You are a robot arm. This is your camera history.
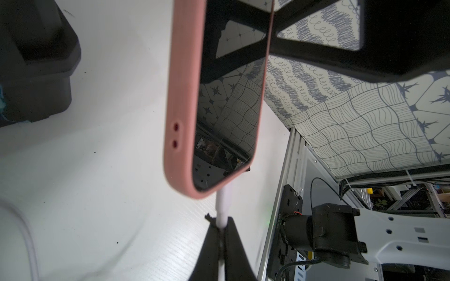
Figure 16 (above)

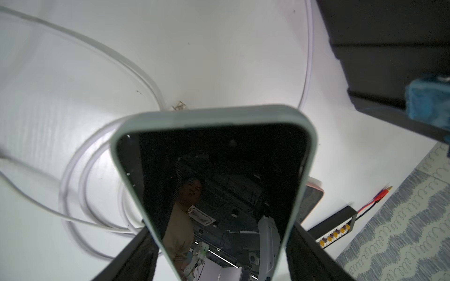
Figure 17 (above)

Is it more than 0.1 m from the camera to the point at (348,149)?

Yes.

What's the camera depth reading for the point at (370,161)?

Roughly 0.277 m.

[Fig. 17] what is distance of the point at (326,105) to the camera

Roughly 0.182 m.

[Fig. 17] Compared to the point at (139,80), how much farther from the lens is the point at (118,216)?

Roughly 0.038 m.

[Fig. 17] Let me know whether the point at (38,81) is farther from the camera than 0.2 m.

No.

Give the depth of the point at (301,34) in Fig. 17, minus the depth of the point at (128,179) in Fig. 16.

-0.076 m.

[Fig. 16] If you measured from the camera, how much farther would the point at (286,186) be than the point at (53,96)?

Roughly 0.238 m.

